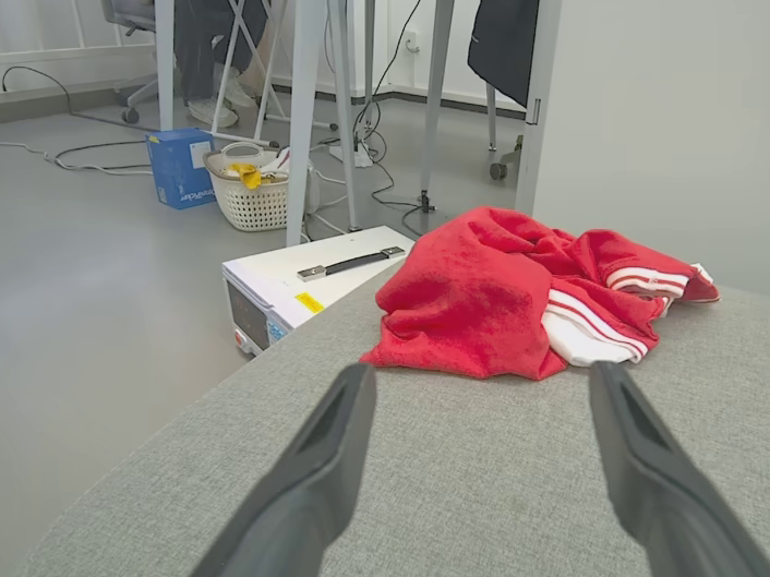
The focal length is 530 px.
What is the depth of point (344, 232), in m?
1.299
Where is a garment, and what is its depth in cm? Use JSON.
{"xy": [513, 299], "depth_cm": 30.8}
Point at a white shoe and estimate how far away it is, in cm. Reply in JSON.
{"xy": [203, 108], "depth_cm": 195.4}
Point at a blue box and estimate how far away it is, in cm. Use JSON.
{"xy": [179, 146], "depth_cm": 124.4}
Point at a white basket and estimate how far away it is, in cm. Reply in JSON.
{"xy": [251, 206], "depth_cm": 121.2}
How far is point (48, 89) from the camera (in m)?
2.132
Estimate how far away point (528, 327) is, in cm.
30.6
